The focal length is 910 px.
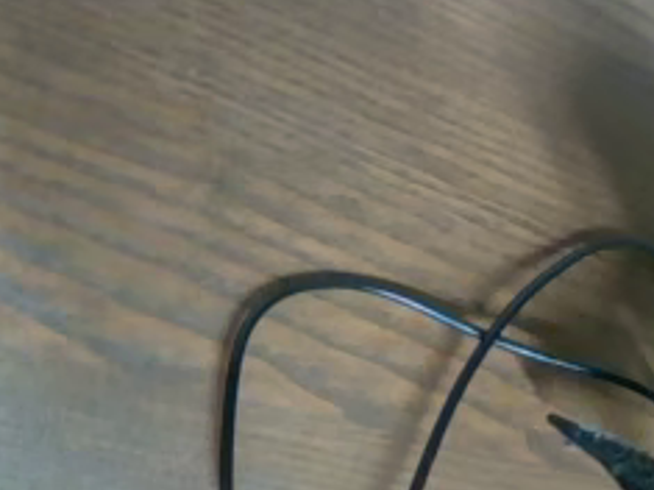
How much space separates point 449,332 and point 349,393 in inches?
1.88

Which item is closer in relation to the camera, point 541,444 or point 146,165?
point 146,165

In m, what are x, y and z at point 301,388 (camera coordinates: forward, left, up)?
(0.330, 0.009, -0.052)

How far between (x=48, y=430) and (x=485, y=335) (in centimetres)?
16.2

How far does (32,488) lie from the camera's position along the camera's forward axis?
294 mm

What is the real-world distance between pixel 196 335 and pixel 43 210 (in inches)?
2.63

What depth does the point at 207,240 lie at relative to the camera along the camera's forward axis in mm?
320

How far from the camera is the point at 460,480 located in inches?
13.79

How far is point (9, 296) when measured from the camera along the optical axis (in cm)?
29.5

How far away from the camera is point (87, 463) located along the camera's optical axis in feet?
0.99

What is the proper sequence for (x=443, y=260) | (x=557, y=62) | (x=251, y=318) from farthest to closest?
1. (x=557, y=62)
2. (x=443, y=260)
3. (x=251, y=318)

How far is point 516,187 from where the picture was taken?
0.37 m

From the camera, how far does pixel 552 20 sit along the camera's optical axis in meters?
0.38

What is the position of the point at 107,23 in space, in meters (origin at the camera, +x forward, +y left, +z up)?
(0.313, 0.076, 0.076)

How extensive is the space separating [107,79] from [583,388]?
0.23m

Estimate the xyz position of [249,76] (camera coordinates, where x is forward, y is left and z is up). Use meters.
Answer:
(0.330, 0.028, 0.061)

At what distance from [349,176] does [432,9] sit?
0.258 feet

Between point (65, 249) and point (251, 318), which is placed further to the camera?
point (251, 318)

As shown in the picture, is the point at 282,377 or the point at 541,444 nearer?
the point at 282,377

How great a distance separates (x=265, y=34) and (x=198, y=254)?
3.35 inches

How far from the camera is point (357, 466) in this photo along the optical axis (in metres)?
0.34

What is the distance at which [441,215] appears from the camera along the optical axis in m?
0.36

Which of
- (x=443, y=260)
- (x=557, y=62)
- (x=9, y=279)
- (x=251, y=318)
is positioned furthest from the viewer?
(x=557, y=62)
